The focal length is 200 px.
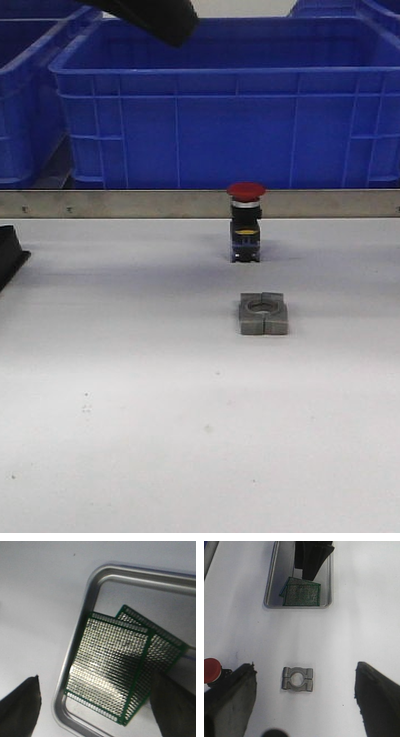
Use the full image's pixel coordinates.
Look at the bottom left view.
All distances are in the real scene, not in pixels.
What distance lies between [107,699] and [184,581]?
11.1cm

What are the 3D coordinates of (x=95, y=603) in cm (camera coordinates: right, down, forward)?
(-0.2, -3.2, 18.1)

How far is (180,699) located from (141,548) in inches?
5.11

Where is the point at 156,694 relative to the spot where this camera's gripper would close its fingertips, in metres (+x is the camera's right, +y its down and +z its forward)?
(0.032, 0.000, -0.008)

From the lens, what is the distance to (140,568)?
6.31 inches

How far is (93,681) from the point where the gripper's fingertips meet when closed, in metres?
0.063

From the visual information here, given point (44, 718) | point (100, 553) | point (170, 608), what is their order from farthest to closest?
point (44, 718)
point (100, 553)
point (170, 608)

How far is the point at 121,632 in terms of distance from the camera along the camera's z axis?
17.0 centimetres

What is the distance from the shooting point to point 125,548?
17.4cm

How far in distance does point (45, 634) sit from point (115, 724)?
0.110 meters

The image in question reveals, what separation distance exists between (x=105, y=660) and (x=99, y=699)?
0.034 m

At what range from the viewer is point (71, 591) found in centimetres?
19.7

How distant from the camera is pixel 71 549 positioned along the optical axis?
7.77 inches

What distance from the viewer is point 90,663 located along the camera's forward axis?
0.182 m

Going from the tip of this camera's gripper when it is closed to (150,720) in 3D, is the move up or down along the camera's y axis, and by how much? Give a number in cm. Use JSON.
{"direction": "down", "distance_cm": 3.4}

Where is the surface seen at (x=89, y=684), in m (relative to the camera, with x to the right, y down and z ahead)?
(-0.008, 0.040, 0.181)

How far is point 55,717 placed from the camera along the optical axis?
0.187m

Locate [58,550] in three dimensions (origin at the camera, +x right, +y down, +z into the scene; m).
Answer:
(-0.040, -0.091, 0.204)

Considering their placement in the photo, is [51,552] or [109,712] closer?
[109,712]

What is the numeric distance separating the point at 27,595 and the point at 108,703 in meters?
0.142

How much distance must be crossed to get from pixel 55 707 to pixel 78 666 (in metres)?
0.045

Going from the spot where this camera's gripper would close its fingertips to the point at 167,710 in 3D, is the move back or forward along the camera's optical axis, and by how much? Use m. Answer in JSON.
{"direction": "back", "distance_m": 0.021}

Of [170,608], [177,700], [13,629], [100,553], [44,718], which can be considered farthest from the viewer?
[13,629]

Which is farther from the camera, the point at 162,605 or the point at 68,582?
the point at 68,582

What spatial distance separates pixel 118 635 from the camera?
0.563 feet

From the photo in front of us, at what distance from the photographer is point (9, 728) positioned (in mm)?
78

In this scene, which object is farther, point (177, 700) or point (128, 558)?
point (128, 558)
